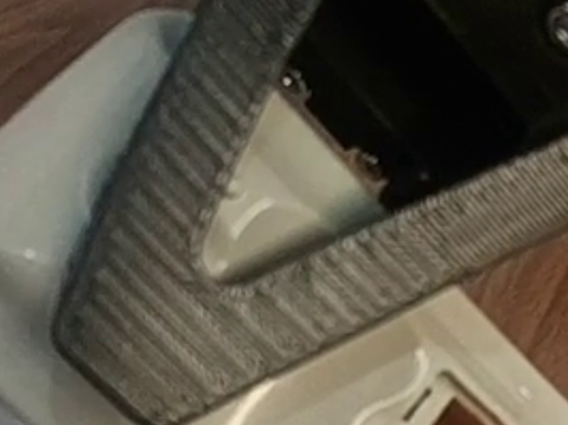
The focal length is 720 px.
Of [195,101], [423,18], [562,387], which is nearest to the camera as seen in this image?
[195,101]

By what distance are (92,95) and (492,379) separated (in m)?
0.059

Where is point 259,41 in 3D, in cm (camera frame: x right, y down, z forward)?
(-0.3, -1.6, 6.7)

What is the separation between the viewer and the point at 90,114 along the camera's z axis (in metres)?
0.075

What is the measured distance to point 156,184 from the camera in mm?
66

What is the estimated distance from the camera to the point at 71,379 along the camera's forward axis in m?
0.071

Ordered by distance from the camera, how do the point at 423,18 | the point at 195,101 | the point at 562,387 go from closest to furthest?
the point at 195,101, the point at 423,18, the point at 562,387

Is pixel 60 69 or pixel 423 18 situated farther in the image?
pixel 60 69

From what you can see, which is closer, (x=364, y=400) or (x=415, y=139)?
(x=364, y=400)

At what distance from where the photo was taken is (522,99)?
8.5 centimetres

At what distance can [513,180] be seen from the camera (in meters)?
0.071

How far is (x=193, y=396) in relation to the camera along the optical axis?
0.066 m

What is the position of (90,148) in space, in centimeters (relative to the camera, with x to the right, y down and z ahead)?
(-2.0, -0.7, 7.4)

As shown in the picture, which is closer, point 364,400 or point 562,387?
point 364,400

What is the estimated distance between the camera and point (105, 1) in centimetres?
31.8

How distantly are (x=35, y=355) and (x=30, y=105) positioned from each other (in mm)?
26

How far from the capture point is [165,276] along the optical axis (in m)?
0.066

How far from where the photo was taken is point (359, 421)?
0.078m

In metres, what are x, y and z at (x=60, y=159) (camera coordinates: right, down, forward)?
(-0.023, -0.005, 0.073)

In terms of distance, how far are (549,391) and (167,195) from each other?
0.200ft

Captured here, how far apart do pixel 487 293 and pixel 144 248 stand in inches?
10.18
